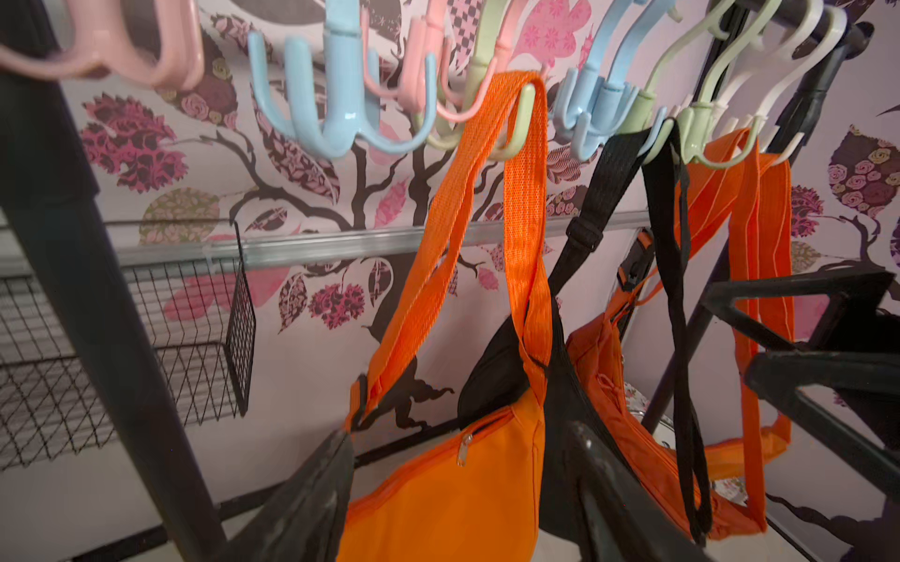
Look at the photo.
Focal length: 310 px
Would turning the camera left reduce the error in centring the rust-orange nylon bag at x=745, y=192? No
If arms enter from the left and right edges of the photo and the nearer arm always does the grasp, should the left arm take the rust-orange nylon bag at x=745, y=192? No
